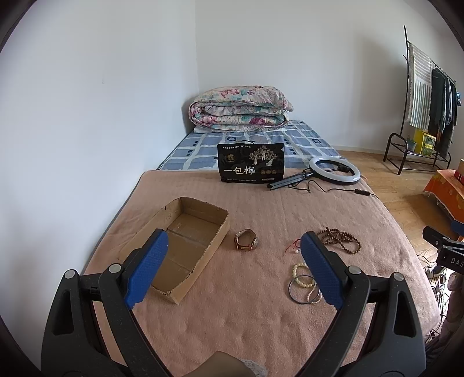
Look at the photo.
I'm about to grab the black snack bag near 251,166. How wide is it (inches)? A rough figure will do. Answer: roughly 6 inches
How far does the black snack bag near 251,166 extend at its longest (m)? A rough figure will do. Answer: About 0.24 metres, I think.
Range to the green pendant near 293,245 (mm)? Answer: Estimated at 414 millimetres.
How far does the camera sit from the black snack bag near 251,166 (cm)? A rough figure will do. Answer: 63 centimetres.
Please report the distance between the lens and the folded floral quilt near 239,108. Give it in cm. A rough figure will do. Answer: 119 centimetres from the camera.
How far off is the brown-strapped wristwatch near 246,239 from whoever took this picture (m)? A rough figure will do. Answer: About 0.44 metres from the camera.
